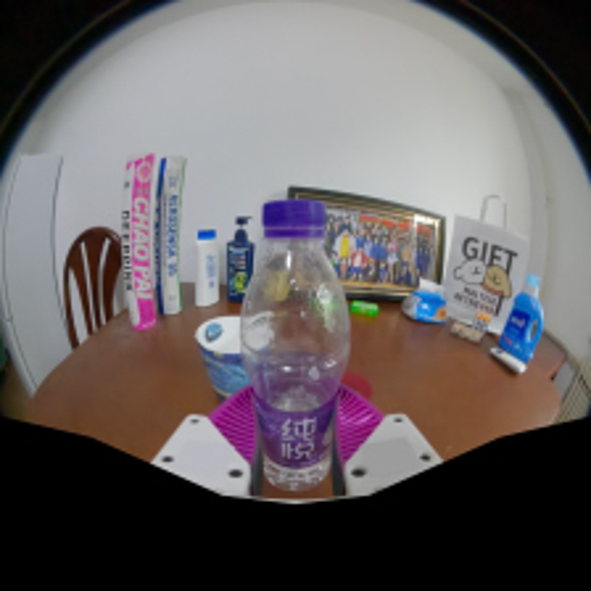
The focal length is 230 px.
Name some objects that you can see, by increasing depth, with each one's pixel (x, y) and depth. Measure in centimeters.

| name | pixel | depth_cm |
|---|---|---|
| white bottle | [207, 251] | 55.3 |
| dark blue pump bottle | [241, 249] | 58.9 |
| blue wipes package | [423, 307] | 61.1 |
| green cylindrical object | [365, 307] | 64.2 |
| framed group photo | [378, 249] | 73.5 |

